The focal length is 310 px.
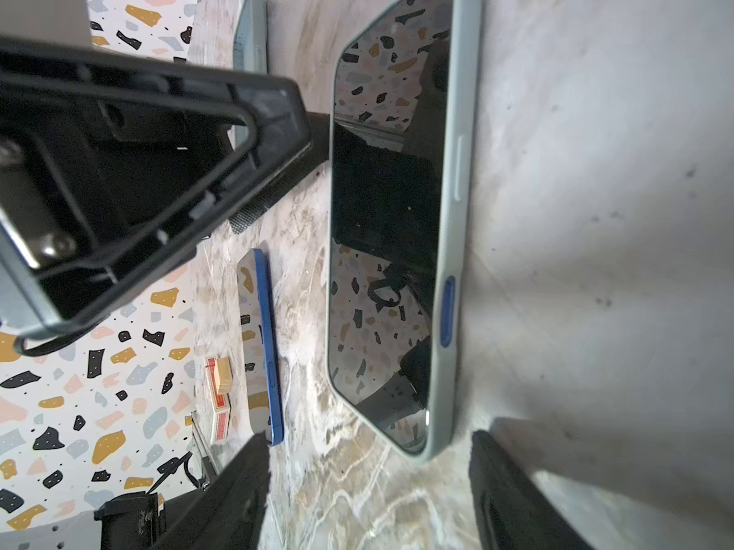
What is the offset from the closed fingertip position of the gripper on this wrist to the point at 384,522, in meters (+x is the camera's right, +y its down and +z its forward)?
(0.006, 0.052, 0.042)

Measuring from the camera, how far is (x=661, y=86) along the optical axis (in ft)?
0.195

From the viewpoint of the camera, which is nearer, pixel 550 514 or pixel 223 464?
pixel 550 514

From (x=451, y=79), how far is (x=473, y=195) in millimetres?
31

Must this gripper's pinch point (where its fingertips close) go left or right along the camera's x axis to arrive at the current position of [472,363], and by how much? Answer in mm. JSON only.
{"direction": "right", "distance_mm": 32}

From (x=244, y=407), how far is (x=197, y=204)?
0.304 metres

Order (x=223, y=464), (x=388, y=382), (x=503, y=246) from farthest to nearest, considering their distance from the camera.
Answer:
(x=223, y=464)
(x=388, y=382)
(x=503, y=246)

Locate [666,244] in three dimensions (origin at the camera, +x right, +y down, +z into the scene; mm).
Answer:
(59, -6, 60)

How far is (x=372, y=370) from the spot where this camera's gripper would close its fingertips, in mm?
31

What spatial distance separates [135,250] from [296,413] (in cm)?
16.9

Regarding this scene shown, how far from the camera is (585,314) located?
0.072m

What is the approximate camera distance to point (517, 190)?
8.4cm

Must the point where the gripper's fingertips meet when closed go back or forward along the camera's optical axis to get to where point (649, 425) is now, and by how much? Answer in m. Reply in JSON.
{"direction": "back", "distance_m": 0.032}

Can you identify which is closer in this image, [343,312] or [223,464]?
[343,312]

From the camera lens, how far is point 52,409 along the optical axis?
594 mm

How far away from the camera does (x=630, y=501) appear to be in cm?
6.6

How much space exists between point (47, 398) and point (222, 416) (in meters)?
0.478

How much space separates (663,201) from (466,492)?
0.306ft

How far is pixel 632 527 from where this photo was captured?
66 mm

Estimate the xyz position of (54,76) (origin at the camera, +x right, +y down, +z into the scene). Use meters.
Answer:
(-0.068, -0.040, 0.067)

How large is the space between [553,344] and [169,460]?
862 millimetres

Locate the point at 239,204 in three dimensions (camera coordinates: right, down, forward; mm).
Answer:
(-33, -17, 81)

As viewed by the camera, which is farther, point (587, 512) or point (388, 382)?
point (388, 382)

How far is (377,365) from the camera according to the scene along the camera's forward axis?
0.120 m

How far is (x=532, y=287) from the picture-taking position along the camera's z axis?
3.20 inches

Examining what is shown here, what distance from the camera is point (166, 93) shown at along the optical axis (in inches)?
2.93

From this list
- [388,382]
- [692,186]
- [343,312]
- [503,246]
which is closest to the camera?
[692,186]
